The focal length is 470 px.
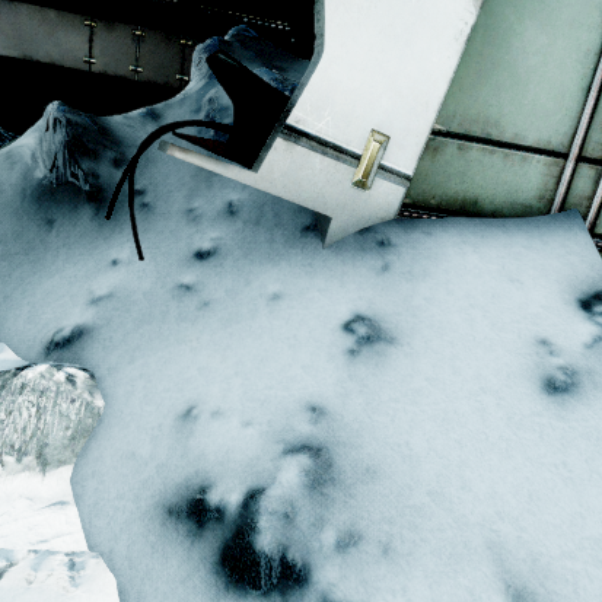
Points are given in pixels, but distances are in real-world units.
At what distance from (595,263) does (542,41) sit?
109 centimetres

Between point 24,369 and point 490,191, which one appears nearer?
point 24,369

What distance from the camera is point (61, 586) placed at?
133 cm

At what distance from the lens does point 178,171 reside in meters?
3.07

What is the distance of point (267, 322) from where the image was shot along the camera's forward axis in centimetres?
210

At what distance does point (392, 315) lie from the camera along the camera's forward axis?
2.05m

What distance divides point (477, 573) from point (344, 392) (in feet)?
2.31

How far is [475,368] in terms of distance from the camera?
1.80m

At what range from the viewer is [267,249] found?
2.44 metres

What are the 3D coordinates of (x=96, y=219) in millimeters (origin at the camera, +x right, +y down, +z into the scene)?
(-1322, -520, 2953)

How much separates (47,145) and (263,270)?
212 cm

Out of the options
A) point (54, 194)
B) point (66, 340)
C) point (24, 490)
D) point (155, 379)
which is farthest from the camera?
point (54, 194)

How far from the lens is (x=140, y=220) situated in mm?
2855

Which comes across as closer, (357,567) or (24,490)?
(357,567)

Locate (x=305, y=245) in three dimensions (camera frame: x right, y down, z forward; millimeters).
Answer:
(14, -278, 2410)

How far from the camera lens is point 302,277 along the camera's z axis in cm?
228

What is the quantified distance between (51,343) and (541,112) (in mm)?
2702

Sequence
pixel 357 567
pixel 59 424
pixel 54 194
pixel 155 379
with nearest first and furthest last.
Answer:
pixel 357 567 → pixel 59 424 → pixel 155 379 → pixel 54 194

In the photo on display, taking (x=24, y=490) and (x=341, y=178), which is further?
(x=341, y=178)

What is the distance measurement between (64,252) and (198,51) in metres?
2.12

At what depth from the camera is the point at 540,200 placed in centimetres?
260

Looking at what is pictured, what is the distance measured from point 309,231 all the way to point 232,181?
27.0 inches

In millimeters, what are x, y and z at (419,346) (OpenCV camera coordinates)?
(470, 187, 1912)
